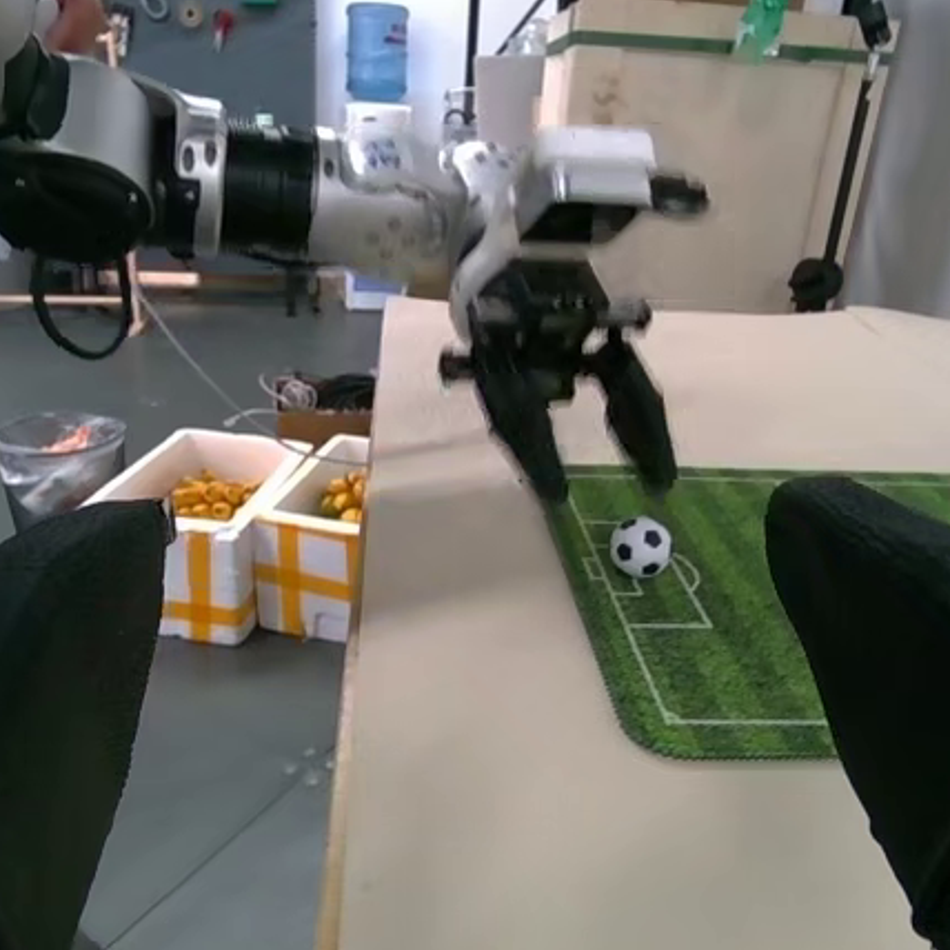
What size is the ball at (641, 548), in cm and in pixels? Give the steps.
Physical size ≈ 2.2 cm
Edge pixels: (641, 516), (641, 578)
Size in the image = 578 − 516 = 62 px
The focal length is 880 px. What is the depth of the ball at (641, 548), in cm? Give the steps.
Depth = focal length × physical size / size in the image = 880 × 2.2 / 62 = 31.2 cm
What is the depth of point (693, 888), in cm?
19.4
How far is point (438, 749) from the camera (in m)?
0.235
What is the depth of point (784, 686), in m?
0.262
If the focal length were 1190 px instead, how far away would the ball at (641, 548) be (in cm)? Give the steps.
Depth = focal length × physical size / size in the image = 1190 × 2.2 / 62 = 42.2 cm
